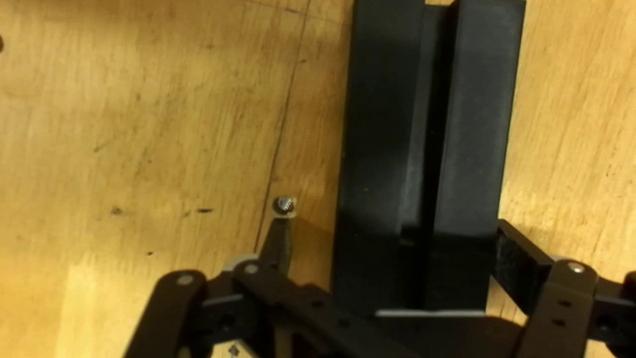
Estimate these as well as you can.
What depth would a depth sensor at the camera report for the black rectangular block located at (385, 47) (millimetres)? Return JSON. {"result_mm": 140}
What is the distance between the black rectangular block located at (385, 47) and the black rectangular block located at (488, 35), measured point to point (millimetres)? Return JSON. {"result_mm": 40}
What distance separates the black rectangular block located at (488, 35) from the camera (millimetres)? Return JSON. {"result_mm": 140}
